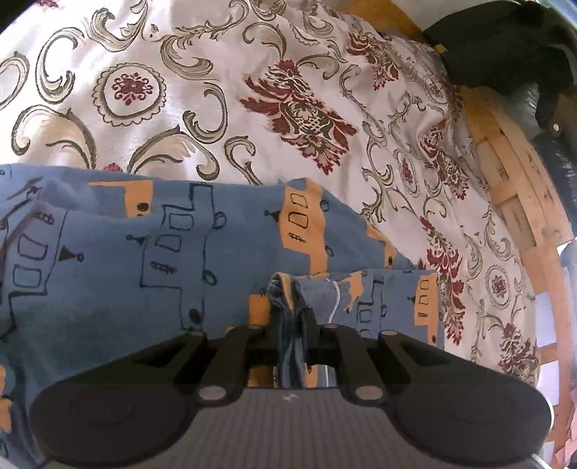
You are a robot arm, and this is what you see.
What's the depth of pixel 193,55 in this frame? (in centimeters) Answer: 21.2
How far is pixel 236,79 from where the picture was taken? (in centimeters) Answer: 24.5
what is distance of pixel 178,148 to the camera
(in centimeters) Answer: 17.3
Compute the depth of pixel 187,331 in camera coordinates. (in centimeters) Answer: 13.4
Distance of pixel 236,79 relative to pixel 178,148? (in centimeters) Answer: 13.5
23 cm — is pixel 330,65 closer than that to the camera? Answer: no
